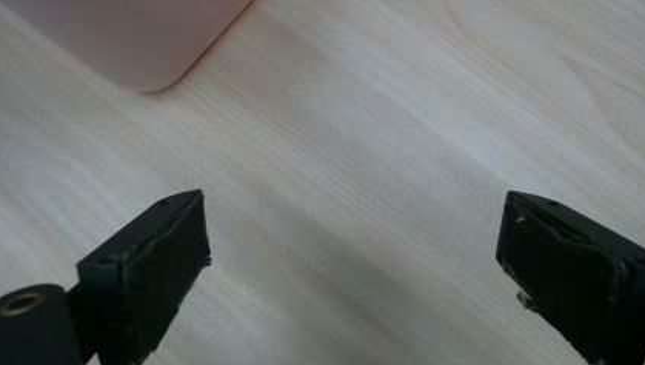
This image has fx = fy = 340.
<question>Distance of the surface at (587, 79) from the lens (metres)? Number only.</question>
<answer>0.156</answer>
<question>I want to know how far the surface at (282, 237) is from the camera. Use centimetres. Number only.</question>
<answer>14.2</answer>
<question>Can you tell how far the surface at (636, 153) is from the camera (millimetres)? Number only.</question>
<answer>149</answer>
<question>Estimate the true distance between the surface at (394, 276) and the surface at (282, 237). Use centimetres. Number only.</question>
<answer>4.9</answer>
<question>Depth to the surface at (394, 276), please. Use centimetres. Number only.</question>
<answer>13.8</answer>
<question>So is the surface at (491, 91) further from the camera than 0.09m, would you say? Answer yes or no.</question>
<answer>Yes</answer>
